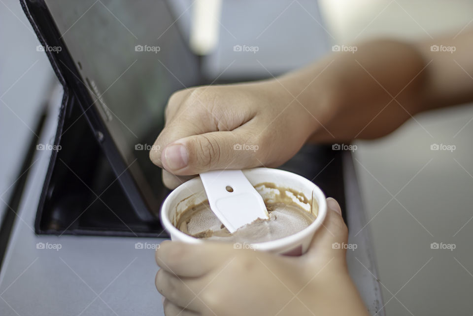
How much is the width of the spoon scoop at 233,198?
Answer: 2.1 cm
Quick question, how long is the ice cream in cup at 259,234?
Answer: 7.5 cm
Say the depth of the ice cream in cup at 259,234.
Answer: 24.2 cm
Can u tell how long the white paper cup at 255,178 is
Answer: 7.3 cm
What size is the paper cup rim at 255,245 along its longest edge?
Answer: 6.6 cm
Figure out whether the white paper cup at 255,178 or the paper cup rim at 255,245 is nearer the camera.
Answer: The paper cup rim
